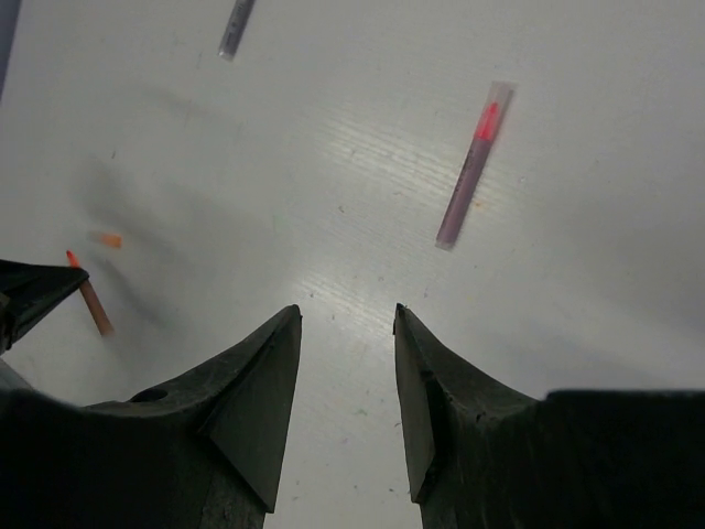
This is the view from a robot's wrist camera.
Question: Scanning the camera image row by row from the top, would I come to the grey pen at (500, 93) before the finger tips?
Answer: yes

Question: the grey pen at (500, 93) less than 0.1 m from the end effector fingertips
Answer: no

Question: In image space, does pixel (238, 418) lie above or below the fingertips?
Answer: below

